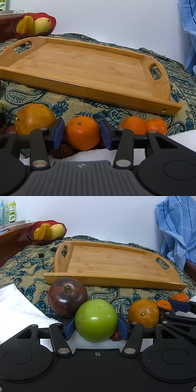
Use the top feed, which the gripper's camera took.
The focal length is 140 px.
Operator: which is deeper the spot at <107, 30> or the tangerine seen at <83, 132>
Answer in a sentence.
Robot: The spot at <107, 30>, it's more distant.
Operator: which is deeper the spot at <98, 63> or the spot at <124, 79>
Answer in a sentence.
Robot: The spot at <98, 63>, it's more distant.
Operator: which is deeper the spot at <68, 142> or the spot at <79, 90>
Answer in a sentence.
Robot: The spot at <79, 90>, it's more distant.
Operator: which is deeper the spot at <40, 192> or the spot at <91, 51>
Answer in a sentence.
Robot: The spot at <91, 51>, it's more distant.
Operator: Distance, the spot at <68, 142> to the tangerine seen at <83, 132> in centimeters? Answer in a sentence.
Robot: That's roughly 2.1 centimetres.
